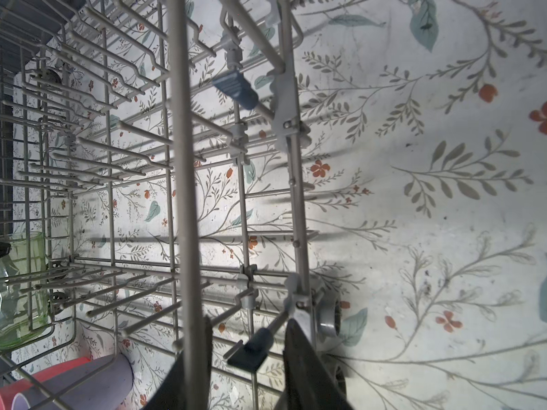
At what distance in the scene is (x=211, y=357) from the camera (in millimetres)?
87

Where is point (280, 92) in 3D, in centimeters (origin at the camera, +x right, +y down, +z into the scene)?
(0.3, -5.6, 12.2)

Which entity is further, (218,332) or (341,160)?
(218,332)

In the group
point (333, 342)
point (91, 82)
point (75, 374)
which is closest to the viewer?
point (333, 342)

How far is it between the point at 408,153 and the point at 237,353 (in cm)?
16.1

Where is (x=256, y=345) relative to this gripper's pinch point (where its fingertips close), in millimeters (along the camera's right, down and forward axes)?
(3, 2, -6)

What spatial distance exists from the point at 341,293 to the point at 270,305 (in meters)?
0.06

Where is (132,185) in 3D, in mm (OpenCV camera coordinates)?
(-197, -25, 301)

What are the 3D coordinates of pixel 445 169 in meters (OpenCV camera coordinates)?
(0.111, -0.022, 0.162)

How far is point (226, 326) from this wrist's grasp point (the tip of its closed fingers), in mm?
158

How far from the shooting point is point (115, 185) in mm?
316

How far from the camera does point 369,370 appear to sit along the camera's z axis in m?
0.18

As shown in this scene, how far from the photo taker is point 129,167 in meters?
0.30

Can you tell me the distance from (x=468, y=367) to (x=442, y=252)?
0.07 metres

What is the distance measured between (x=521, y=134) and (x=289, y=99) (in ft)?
0.45

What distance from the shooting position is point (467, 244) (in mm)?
158

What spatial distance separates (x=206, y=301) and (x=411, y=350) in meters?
0.17

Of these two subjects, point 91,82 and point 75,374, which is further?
point 91,82

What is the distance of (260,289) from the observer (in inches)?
8.48

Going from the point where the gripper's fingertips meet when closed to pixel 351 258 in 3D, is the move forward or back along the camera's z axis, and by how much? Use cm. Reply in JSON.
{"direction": "forward", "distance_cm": 9.0}

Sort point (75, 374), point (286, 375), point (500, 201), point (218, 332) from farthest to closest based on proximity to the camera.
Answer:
point (75, 374) > point (218, 332) > point (500, 201) > point (286, 375)

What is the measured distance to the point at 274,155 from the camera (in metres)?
0.21

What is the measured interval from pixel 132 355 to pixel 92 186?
0.25 m

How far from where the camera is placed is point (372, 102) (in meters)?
0.18

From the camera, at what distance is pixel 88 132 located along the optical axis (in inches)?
13.97

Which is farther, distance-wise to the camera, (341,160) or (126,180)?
(126,180)

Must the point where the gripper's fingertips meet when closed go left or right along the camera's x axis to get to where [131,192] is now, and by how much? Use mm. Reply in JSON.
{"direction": "left", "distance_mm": 189}
